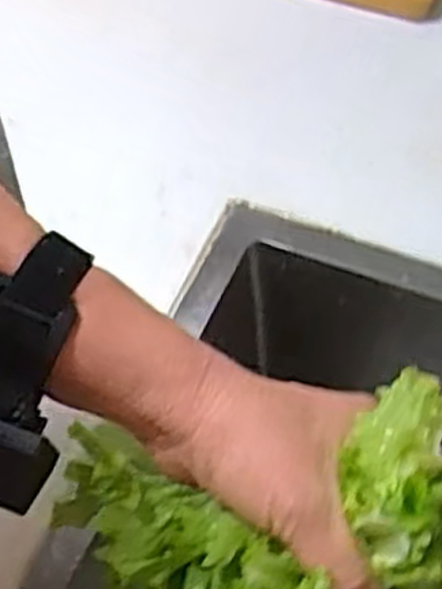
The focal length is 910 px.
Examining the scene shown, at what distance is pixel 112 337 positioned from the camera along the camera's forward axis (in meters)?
0.352

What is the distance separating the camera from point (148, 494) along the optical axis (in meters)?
0.380

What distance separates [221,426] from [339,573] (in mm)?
69

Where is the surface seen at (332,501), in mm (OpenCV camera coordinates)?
(41, 75, 335)

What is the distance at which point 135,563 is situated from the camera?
0.373 m

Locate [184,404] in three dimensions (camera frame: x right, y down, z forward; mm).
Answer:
(-13, 41, 348)

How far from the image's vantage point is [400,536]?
0.336 metres

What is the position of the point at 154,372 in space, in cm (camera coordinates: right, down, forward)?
(-2.5, 2.9, 35.1)

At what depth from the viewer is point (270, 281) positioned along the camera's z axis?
1.989 feet

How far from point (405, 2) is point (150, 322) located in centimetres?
43.5

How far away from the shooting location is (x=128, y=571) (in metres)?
0.373

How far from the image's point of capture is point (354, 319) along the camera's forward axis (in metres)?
0.612

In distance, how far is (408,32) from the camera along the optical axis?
2.289ft

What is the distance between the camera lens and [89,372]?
357 millimetres
